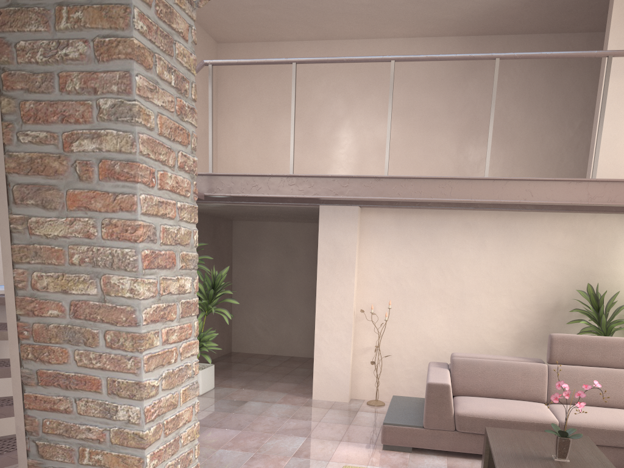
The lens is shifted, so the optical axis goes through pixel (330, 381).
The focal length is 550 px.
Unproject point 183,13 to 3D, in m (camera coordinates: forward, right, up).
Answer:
(1.72, -0.46, 1.15)

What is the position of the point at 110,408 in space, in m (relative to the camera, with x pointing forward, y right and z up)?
(1.69, -0.67, -0.08)

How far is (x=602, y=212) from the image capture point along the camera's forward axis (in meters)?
5.23

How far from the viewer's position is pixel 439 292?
5706mm

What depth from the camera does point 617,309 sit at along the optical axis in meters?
5.11

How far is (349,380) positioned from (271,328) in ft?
10.1

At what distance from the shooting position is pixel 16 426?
1764 millimetres

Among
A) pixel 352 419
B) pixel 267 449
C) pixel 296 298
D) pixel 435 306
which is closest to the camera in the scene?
pixel 267 449

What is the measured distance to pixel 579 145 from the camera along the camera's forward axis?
680 centimetres

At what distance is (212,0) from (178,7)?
552 centimetres

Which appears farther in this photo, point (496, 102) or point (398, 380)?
point (496, 102)

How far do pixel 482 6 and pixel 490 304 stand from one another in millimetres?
3325

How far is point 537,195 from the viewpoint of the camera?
471 cm

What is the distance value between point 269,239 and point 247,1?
9.96ft

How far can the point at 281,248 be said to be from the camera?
836 cm

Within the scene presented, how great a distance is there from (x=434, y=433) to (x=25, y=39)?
353 cm

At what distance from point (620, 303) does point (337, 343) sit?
281 cm

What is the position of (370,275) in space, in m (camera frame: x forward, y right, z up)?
(5.81, 0.42, 1.11)

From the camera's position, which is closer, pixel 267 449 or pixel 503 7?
pixel 267 449

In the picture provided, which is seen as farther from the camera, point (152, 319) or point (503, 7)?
point (503, 7)

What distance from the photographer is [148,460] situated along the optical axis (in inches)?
67.7

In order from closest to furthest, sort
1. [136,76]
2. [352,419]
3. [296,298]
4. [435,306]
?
[136,76], [352,419], [435,306], [296,298]

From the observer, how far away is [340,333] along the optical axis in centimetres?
580
